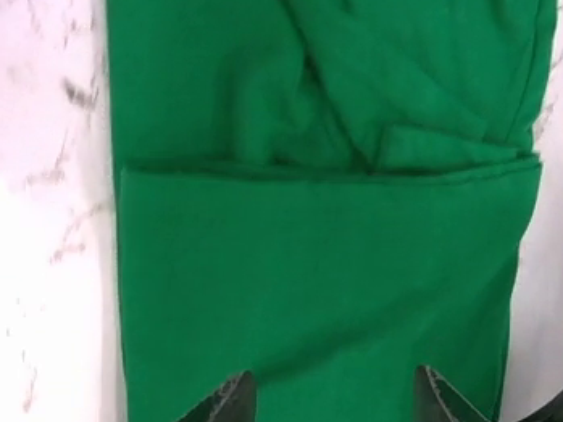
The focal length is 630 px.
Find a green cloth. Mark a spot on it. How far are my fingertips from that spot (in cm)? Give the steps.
Where the fingertips would meet: at (331, 385), depth ≈ 14.9 cm
Green cloth: at (326, 79), depth ≈ 29.8 cm
Forward = object depth - fingertip depth = 29.8 - 14.9 = 14.9 cm
Right of the fingertips ≈ -0.4 cm
Down from the fingertips ≈ -12.6 cm
Straight-line distance = sqrt(forward^2 + right^2 + down^2) = sqrt(14.9^2 + (-0.4)^2 + (-12.6)^2) = 19.5 cm
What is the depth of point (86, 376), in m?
0.30
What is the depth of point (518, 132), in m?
0.34
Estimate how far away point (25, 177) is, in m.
0.27
